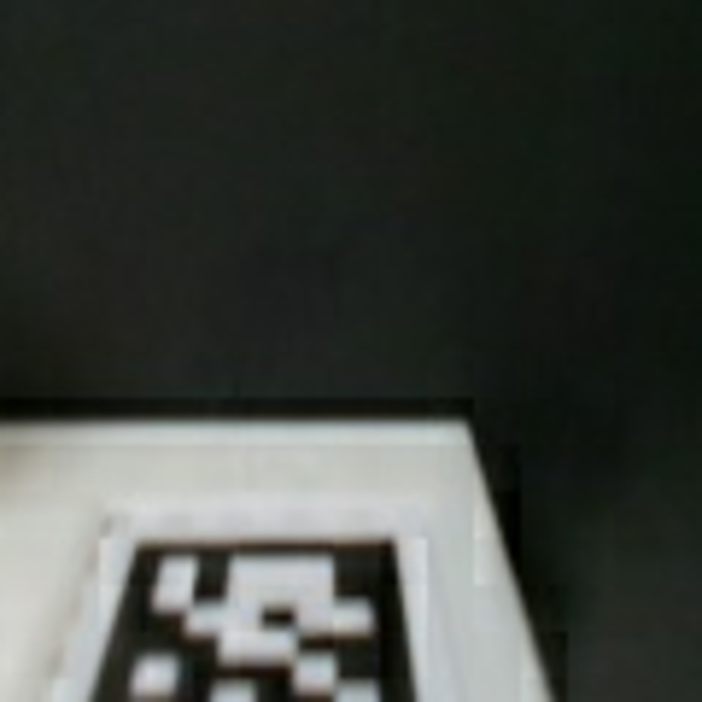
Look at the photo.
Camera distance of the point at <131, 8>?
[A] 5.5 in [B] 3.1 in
[B]
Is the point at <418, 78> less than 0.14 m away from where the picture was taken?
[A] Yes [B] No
[A]
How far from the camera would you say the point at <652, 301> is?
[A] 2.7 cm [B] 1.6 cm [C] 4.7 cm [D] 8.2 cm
[D]
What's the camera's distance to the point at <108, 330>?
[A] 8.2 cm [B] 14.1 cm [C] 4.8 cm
[A]
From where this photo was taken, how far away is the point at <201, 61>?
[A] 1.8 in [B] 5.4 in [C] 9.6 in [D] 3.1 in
[D]
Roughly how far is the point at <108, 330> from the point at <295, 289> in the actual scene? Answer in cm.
1.7 cm
